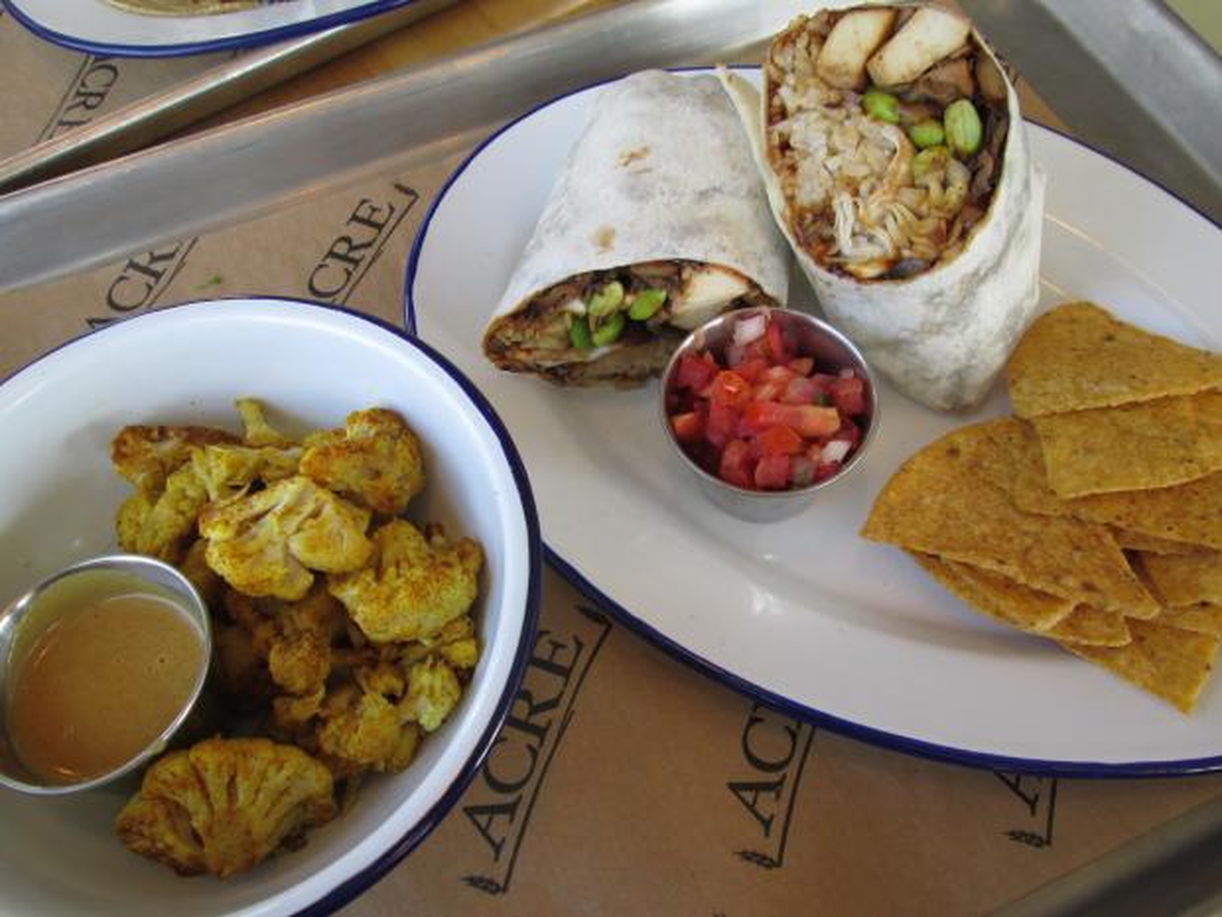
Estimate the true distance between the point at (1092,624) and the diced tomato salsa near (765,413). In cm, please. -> 11.1
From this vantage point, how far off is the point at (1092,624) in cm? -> 42.1
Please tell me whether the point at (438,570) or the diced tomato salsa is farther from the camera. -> diced tomato salsa
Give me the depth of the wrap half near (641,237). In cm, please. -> 45.6
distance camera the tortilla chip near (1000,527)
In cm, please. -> 44.2
